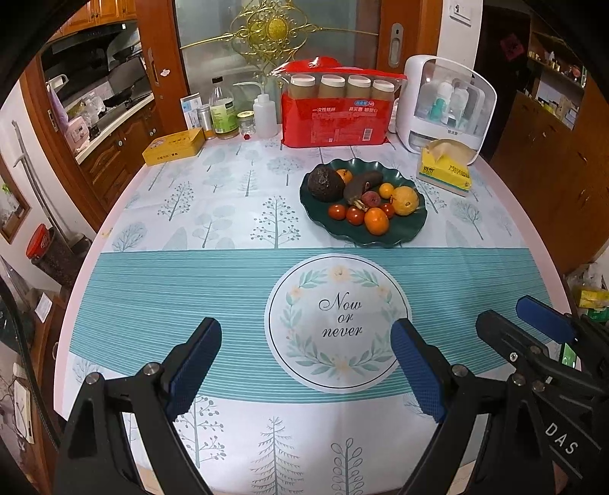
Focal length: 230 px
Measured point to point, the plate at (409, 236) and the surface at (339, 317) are 0.18 m apart.
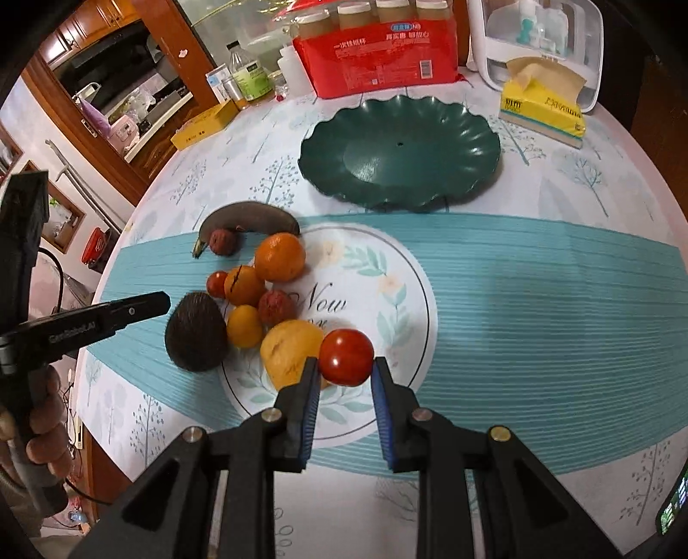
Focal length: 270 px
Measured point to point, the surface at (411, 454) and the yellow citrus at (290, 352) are 0.11 m apart.
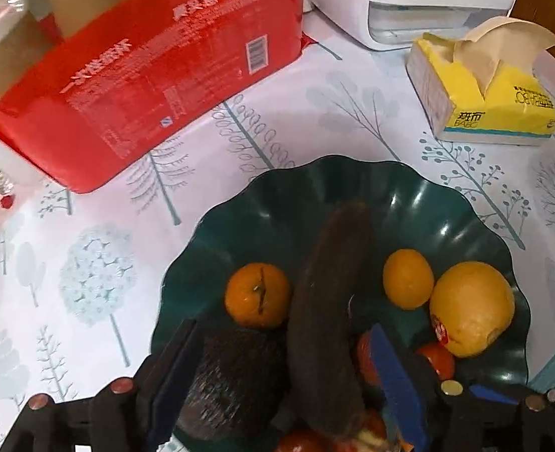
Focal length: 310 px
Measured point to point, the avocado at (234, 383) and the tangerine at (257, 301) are 0.05 m apart.
